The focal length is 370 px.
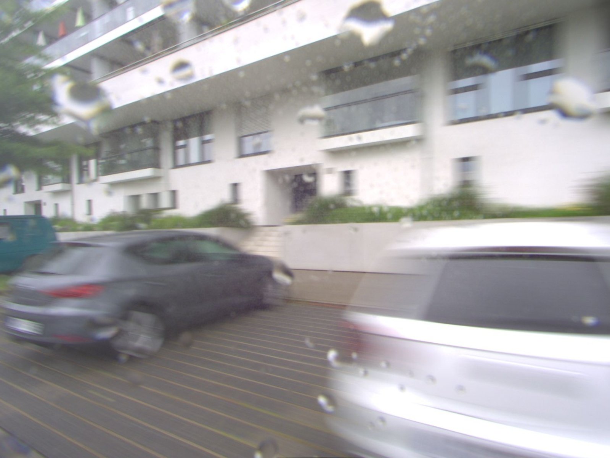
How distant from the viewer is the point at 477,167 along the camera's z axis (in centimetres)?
1087

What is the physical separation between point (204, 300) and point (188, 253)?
65cm

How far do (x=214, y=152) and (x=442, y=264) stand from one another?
1603cm

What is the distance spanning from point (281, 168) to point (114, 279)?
1134 cm

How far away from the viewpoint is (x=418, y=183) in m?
11.8

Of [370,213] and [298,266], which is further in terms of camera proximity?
[298,266]

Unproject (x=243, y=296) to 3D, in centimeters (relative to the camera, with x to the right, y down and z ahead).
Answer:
(-95, 102, 590)

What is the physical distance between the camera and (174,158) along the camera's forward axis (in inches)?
734

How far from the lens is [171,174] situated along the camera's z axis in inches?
733

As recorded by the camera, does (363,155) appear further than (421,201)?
Yes

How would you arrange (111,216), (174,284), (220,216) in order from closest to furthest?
1. (174,284)
2. (220,216)
3. (111,216)

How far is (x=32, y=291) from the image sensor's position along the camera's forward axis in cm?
406

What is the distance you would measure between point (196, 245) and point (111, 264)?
128cm

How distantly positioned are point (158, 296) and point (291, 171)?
12.1m

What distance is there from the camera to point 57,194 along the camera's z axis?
25126 millimetres

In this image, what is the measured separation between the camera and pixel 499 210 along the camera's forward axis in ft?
27.4

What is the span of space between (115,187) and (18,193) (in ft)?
41.7

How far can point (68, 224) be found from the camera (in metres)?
19.8

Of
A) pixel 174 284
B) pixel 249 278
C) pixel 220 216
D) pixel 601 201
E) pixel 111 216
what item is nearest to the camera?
pixel 174 284

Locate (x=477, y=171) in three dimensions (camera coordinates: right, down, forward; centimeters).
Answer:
(507, -162, 1086)

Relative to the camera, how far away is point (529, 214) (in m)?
8.63

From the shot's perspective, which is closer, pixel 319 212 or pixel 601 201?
pixel 601 201

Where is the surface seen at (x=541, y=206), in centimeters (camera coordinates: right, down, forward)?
(640, -59, 994)
